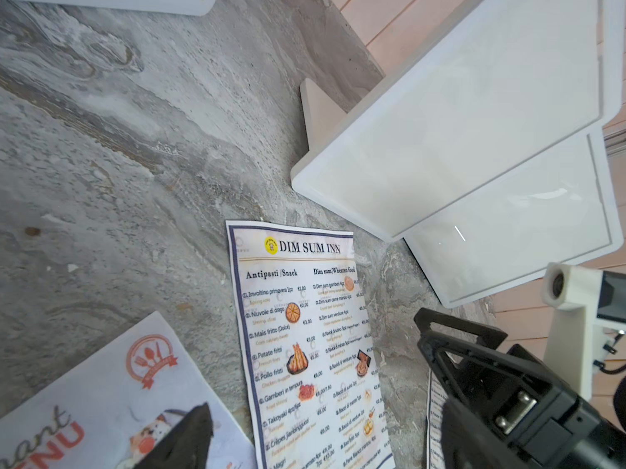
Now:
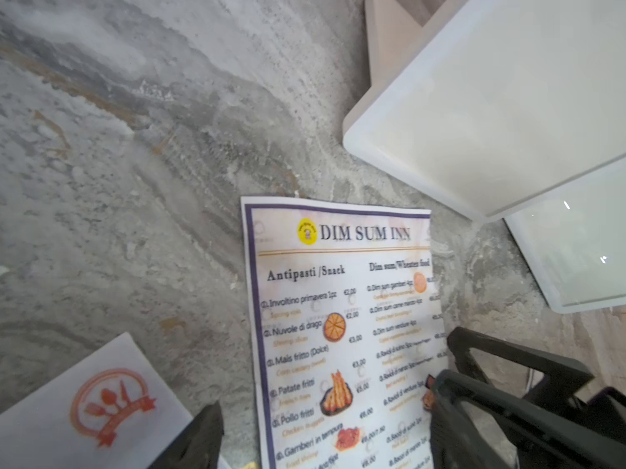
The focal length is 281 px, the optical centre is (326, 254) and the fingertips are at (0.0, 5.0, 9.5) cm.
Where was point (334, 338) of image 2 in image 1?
[293, 320]
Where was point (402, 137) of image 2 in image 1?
[333, 180]
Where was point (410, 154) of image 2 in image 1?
[339, 193]
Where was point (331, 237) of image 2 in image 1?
[286, 250]
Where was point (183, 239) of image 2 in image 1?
[188, 249]
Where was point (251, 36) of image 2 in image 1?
[226, 111]
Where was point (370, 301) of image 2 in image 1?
[316, 295]
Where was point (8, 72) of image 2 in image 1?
[73, 135]
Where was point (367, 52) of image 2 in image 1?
[303, 122]
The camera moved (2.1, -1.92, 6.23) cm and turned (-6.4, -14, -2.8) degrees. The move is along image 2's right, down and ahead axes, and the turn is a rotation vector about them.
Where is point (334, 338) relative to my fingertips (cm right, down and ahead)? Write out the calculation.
In image 1: (293, 320)
Lens distortion: small
With the camera's turn undone = (293, 320) rotated by (6.4, 14, 2.8) degrees = (360, 287)
Disparity in y = 287 - 338 = -51 px
Pixels from centre = 287 - 254 = 33 px
Depth = (focal length * move down - pixels from centre * move ahead) / disparity = (281 * (-1.92) - 33 * 6.23) / (-51) = (-539.52 - 205.59) / (-51) = -745.11 / (-51) = 14.6 cm
Right of the camera ~ 0.4 cm
Down from the camera ~ 4.1 cm
Offset = (right, down, depth) - fingertips = (0.4, 4.1, 14.6) - (0.0, 5.0, 9.5) = (0.4, -0.9, 5.1) cm
Between the fingers? no
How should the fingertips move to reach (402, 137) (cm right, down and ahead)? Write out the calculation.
In image 1: (333, 180)
Lens distortion: small
With the camera's turn undone = (333, 180) rotated by (6.4, 14, 2.8) degrees = (410, 144)
Disparity in x = 410 - 402 = 8 px, too small to triangulate
Depth by eye ~ 16.2 cm
Right of the camera ~ 4.4 cm
Down from the camera ~ -6.3 cm
Offset = (right, down, depth) - fingertips = (4.4, -6.3, 16.2) - (0.0, 5.0, 9.5) = (4.4, -11.3, 6.7) cm
Between the fingers? no
